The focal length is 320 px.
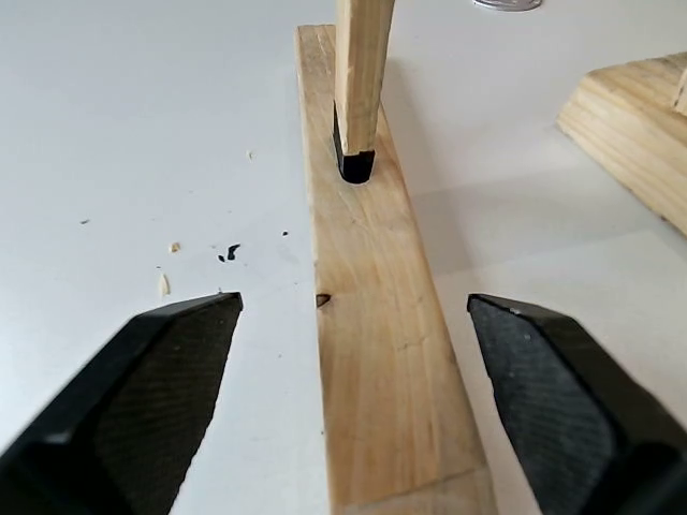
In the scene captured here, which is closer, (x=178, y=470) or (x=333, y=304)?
(x=178, y=470)

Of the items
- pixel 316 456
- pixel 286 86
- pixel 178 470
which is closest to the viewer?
pixel 178 470

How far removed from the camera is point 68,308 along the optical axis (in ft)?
0.377

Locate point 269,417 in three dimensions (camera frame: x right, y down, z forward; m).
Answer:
(-0.024, 0.041, 0.097)

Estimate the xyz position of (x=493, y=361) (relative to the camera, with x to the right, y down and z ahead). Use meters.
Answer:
(0.036, 0.020, 0.082)

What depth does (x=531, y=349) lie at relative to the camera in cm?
6.6

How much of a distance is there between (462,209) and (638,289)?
0.225ft

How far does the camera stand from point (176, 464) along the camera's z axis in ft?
0.217

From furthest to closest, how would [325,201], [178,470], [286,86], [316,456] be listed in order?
[286,86] > [325,201] > [316,456] > [178,470]

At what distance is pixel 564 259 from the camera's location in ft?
0.407

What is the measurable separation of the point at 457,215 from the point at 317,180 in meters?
0.060

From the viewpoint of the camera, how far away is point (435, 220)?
0.136 metres

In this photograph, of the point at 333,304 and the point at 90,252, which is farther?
the point at 90,252

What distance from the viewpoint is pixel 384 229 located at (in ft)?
0.364

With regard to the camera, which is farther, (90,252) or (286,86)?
(286,86)

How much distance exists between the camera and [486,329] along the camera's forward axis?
3.33 inches

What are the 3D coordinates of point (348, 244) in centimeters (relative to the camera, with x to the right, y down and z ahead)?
(-0.1, -1.2, 10.8)

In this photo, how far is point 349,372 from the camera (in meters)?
0.085

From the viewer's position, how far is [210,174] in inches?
5.88

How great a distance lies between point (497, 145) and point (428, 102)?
4.5cm

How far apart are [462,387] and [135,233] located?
134 millimetres

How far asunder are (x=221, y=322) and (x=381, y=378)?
0.044 metres

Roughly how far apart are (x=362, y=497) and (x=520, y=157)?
152 millimetres
